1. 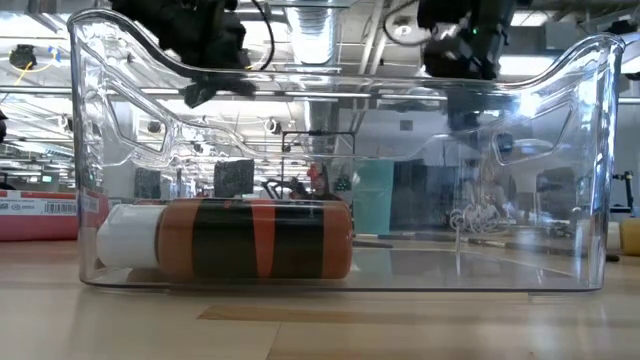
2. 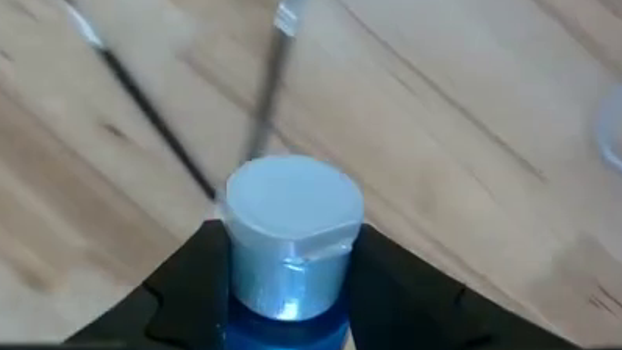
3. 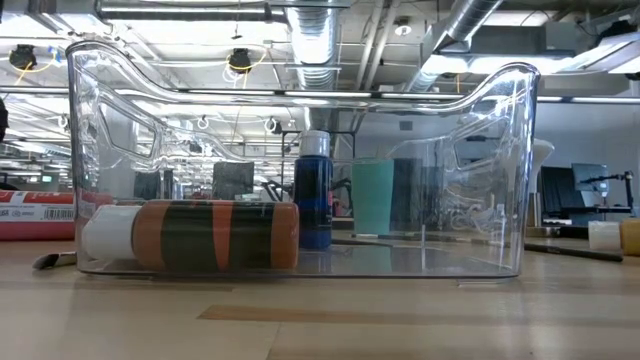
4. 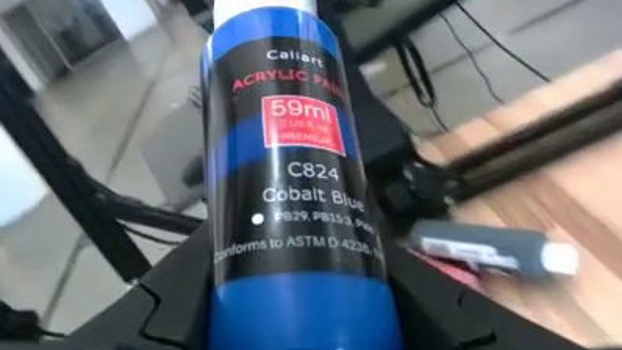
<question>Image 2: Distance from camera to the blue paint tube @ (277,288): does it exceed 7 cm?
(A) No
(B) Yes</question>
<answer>B</answer>
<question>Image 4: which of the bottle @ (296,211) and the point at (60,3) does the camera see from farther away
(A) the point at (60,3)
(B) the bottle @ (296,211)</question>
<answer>A</answer>
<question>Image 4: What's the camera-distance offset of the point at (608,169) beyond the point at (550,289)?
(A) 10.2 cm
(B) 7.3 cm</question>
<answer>A</answer>
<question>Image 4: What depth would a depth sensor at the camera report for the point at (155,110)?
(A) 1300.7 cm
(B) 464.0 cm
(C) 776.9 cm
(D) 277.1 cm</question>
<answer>B</answer>
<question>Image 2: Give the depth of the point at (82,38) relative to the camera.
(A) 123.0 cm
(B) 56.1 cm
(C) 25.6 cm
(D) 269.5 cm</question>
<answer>C</answer>
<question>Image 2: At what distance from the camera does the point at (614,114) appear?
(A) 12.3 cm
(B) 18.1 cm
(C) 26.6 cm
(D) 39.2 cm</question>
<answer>C</answer>
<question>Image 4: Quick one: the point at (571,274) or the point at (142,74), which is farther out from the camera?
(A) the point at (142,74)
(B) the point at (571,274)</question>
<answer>A</answer>
